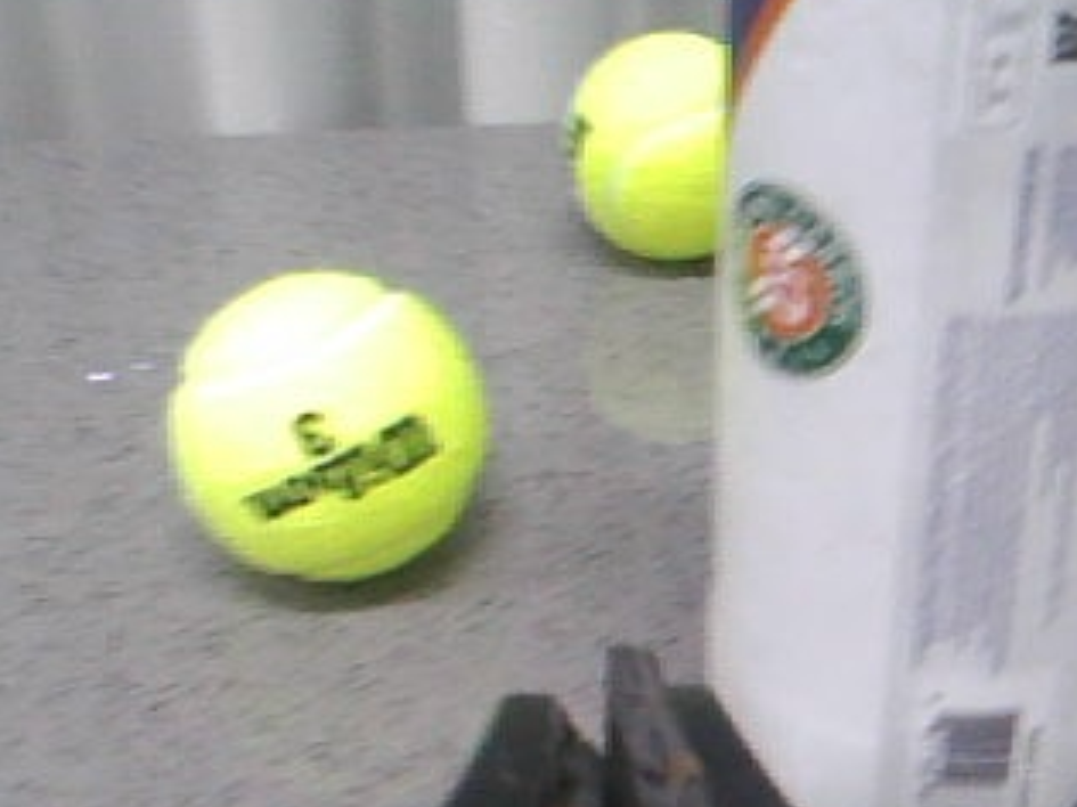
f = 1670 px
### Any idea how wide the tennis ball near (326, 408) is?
0.067 m

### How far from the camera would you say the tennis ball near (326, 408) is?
0.342 m

